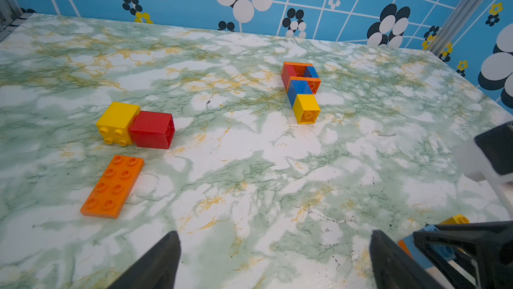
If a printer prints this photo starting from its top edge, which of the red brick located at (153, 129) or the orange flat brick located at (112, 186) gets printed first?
The red brick

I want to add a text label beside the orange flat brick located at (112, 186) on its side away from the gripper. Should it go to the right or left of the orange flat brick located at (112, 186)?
Left

